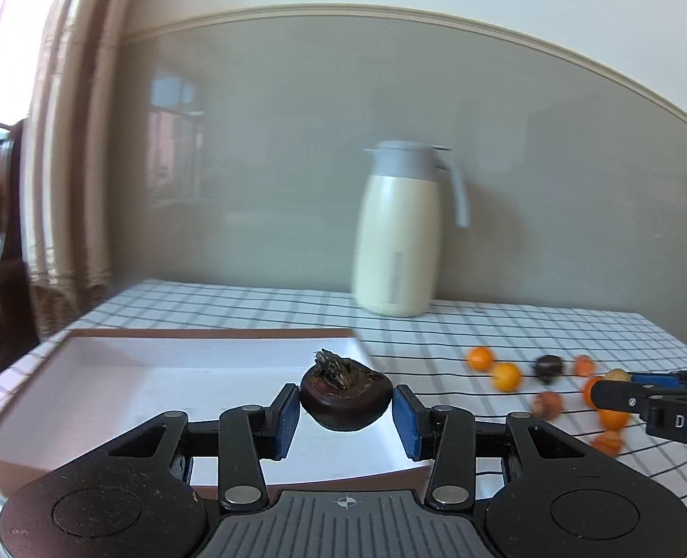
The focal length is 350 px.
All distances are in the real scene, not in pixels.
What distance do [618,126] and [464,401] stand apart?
722 mm

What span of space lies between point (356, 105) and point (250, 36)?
265 mm

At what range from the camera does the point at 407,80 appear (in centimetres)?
57.6

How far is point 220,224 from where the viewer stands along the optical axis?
651mm

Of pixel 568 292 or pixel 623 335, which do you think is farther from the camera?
pixel 568 292

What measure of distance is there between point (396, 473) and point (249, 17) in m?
0.767

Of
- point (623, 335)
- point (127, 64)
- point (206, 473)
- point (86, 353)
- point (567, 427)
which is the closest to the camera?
point (206, 473)

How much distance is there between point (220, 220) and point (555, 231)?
26.39 inches

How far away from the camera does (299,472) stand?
0.232 m

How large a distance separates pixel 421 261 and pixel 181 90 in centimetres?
57.1

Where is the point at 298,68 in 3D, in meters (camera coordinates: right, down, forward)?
(-0.083, -0.396, 0.576)

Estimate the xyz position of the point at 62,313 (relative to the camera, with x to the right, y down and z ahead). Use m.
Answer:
(-0.561, 0.054, 0.539)

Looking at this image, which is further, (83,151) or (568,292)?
(568,292)

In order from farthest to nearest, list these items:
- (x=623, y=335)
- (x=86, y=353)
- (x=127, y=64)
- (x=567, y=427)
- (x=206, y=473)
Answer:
(x=127, y=64)
(x=623, y=335)
(x=86, y=353)
(x=567, y=427)
(x=206, y=473)

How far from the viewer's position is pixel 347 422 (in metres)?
0.128

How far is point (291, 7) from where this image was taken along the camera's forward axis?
0.541m

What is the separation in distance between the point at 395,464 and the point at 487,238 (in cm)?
51.3

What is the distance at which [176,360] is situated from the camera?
1.139ft

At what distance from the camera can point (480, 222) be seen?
24.99 inches

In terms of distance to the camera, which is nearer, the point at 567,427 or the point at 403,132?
the point at 567,427

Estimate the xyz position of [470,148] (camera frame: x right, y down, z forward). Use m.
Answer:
(0.235, -0.248, 0.603)

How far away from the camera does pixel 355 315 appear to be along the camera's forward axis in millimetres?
550

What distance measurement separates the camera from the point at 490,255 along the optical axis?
2.129 feet
